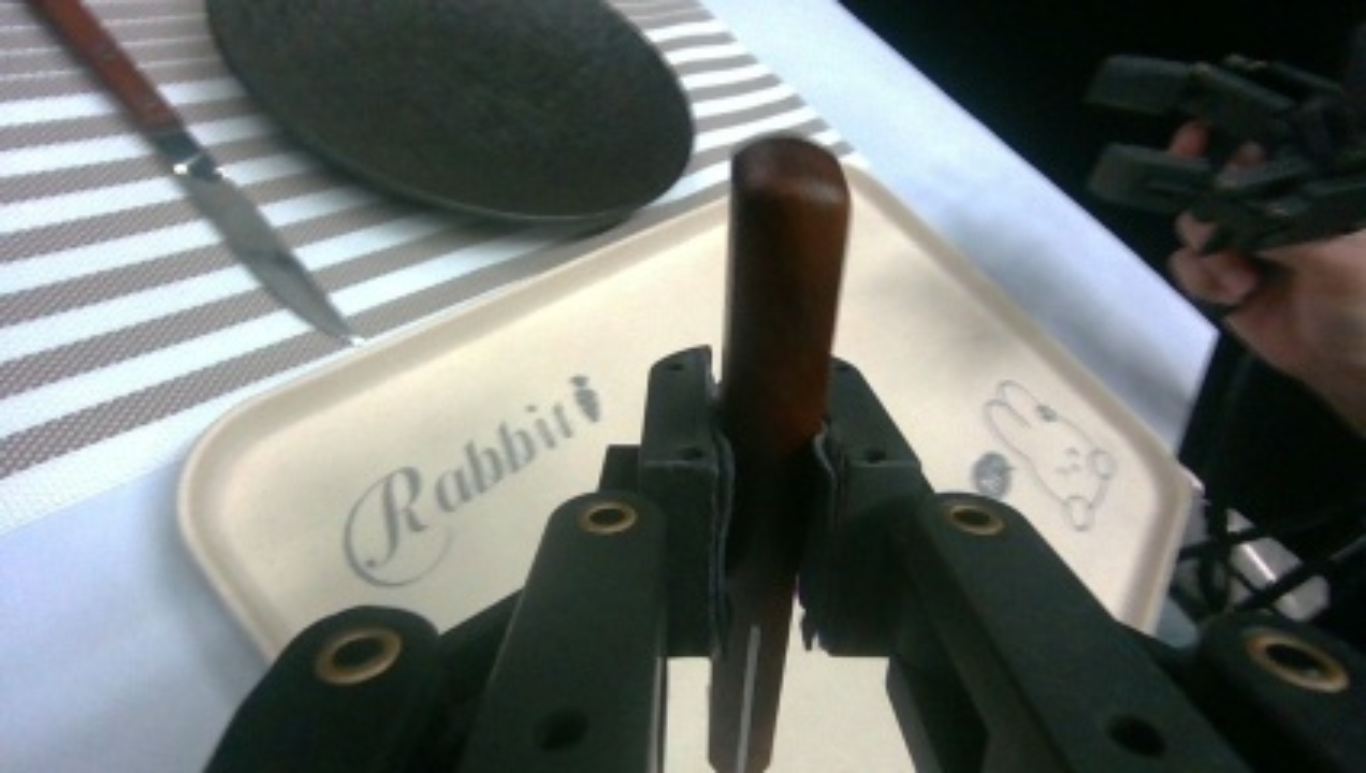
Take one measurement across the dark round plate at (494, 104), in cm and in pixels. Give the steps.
Physical size ~ 18.9 cm
Opposite edges: (269, 109), (687, 109)
Size in pixels = 687 - 269 = 418 px
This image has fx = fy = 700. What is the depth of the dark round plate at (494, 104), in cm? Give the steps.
Depth = focal length * physical size / size in pixels = 700 * 18.9 / 418 = 31.7 cm
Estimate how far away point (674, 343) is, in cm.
28.9
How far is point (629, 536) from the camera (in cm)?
6.9
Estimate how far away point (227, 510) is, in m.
0.19
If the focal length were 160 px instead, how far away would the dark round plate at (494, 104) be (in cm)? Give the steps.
Depth = focal length * physical size / size in pixels = 160 * 18.9 / 418 = 7.2 cm
